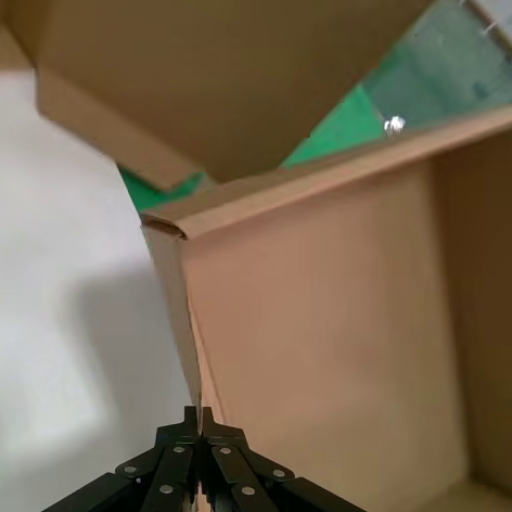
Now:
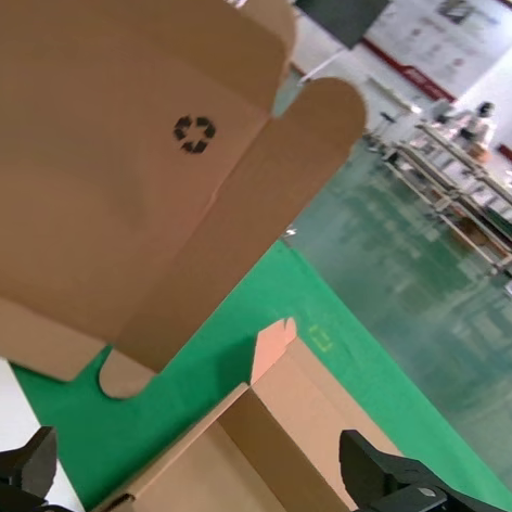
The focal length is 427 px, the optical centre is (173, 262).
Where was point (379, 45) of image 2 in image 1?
out of view
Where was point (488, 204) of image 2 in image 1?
out of view
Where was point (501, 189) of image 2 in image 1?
out of view
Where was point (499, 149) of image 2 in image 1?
out of view
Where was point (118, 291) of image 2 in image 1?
[222, 108]
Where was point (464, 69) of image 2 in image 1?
out of view
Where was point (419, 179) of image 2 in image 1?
out of view
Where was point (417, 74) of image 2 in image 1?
out of view
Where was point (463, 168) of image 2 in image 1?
out of view
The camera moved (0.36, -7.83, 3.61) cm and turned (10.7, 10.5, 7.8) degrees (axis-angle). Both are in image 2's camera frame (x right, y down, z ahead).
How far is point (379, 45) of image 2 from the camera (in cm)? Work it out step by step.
Same point in image 1: out of view, so can't triangulate
Depth by eye ≈ 537.4 cm
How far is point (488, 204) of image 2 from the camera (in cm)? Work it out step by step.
Same point in image 1: out of view, so can't triangulate
Depth by eye ≈ 462.0 cm
